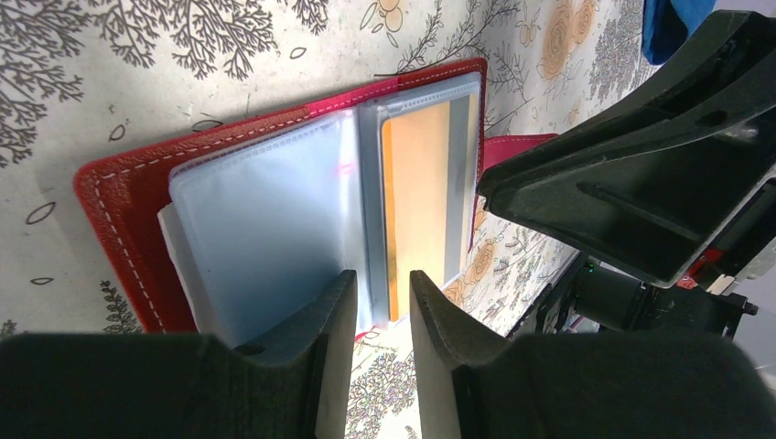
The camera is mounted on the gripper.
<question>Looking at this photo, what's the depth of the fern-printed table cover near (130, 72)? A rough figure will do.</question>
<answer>about 8 centimetres</answer>
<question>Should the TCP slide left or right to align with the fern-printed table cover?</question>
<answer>left</answer>
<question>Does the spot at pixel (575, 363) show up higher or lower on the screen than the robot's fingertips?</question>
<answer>lower</answer>
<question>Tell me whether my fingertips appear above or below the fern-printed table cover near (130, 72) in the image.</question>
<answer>below</answer>
